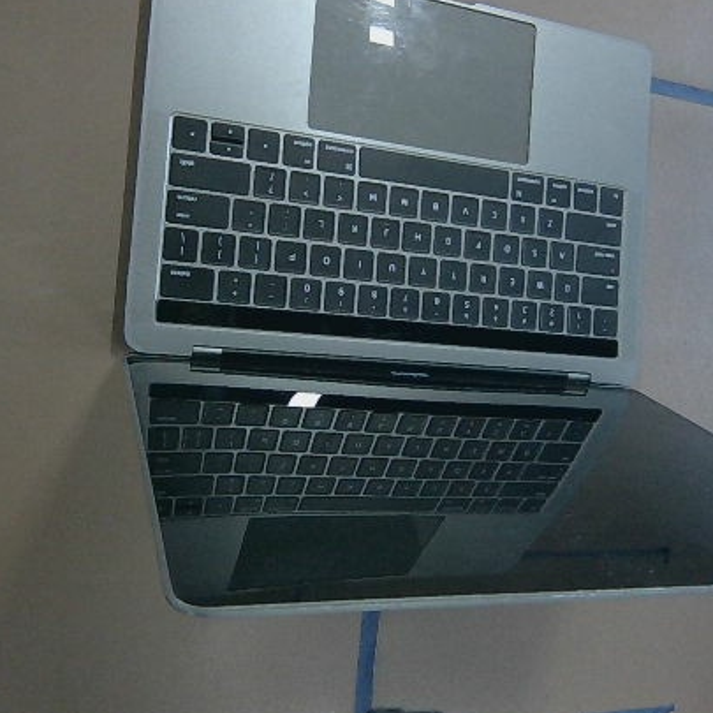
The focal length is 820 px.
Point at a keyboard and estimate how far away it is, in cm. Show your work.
Location: (287, 227)
Endpoints: (385, 337), (400, 152)
Apparent size = √((400 - 385)² + (337 - 152)²) = 186 px
True size ≈ 10.2 cm
Depth = focal length × true size / apparent size = 820 × 10.2 / 186 = 45.0 cm
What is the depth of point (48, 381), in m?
0.391
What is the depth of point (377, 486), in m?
0.306
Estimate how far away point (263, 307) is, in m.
0.422
